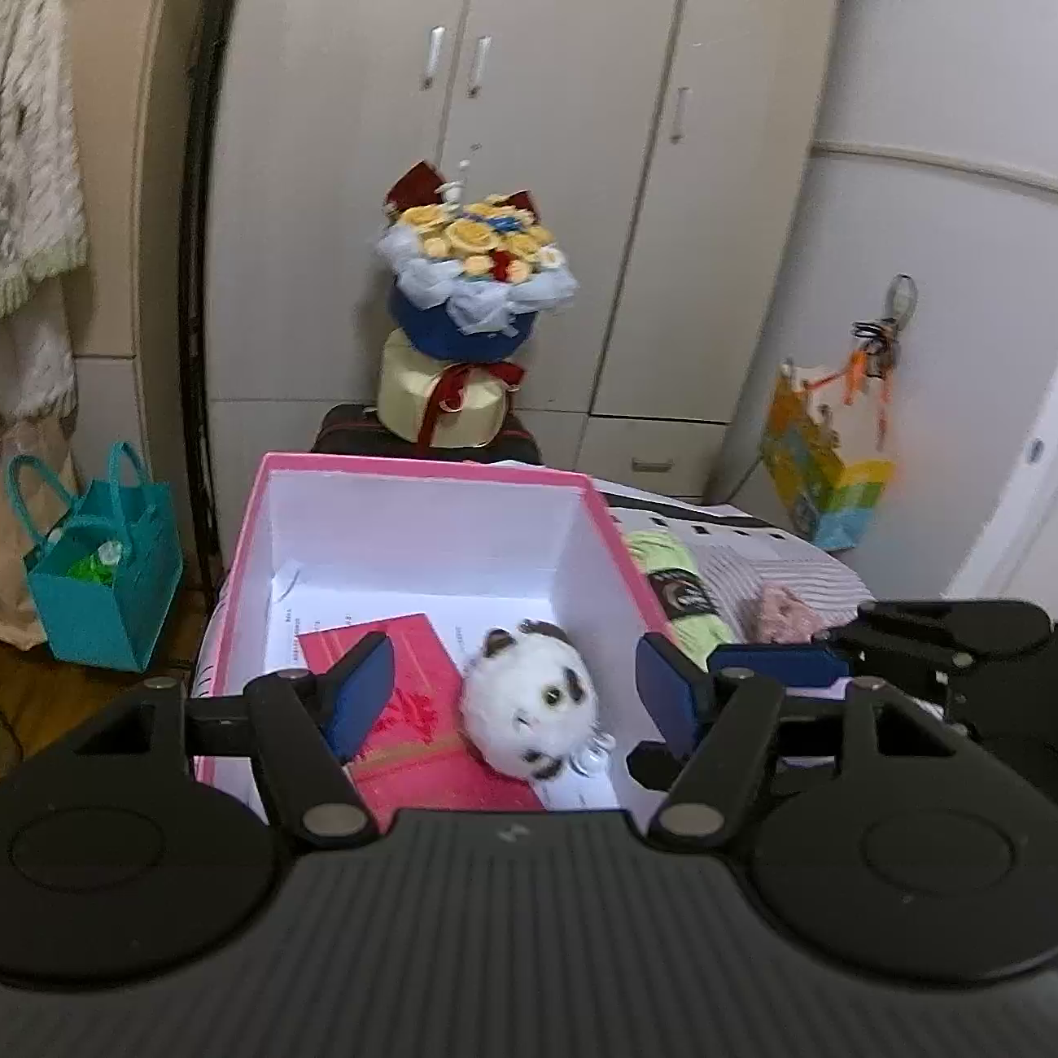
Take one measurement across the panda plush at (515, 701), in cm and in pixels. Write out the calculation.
True span ≈ 6.9 cm
Endpoints: (461, 701), (596, 701)
Apparent span = 596 - 461 = 135 px
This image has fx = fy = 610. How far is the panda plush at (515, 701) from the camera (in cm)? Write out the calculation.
Distance from the camera = focal length × true span / apparent span = 610 × 6.9 / 135 = 31.2 cm
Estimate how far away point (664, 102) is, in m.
0.847
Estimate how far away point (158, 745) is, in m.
0.070
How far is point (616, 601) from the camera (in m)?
0.337
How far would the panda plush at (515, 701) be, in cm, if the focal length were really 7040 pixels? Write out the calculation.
Distance from the camera = focal length × true span / apparent span = 7040 × 6.9 / 135 = 359.8 cm
